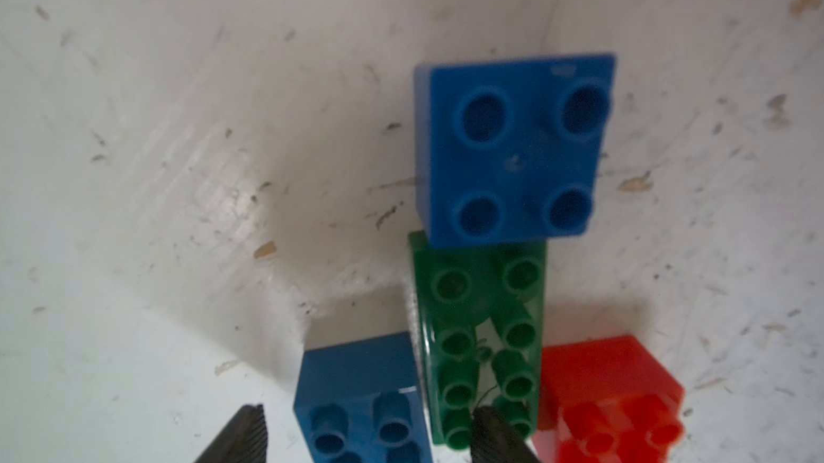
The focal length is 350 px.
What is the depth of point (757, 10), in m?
0.073
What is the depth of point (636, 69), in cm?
7.7
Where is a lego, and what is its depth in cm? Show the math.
Pixel: (357, 406)
Edge pixels: (301, 428), (422, 407)
Size in pixels = √((422 − 301)² + (428 − 407)²) = 123 px
Physical size ≈ 3.1 cm
Depth = focal length × physical size ÷ size in pixels = 350 × 3.1 ÷ 123 = 8.8 cm
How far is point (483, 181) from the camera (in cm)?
6.6
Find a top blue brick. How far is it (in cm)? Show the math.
Pixel: (509, 120)
Edge pixels: (512, 61), (522, 242)
Size in pixels = √((522 − 512)² + (242 − 61)²) = 181 px
Physical size ≈ 3.1 cm
Depth = focal length × physical size ÷ size in pixels = 350 × 3.1 ÷ 181 = 6.0 cm
